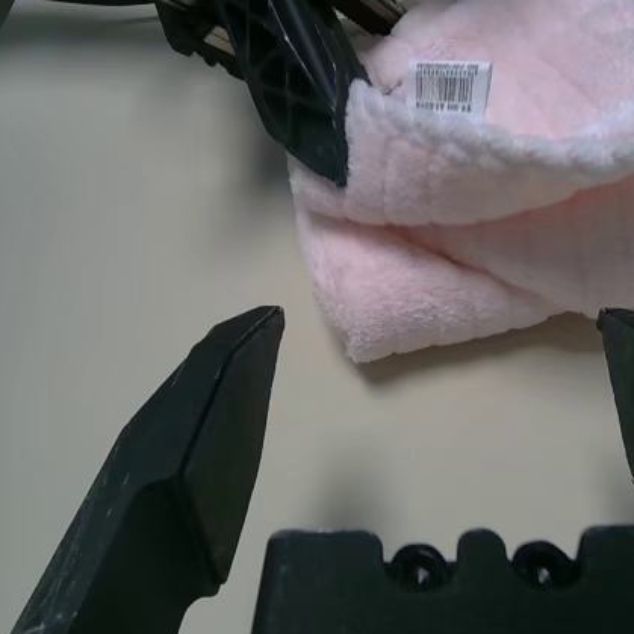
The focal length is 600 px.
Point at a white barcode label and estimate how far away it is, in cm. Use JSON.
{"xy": [450, 82], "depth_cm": 16.4}
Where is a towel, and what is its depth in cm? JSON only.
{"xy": [536, 174], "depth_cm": 13.9}
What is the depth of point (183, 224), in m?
0.21
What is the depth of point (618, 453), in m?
0.16
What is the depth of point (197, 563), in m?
0.08
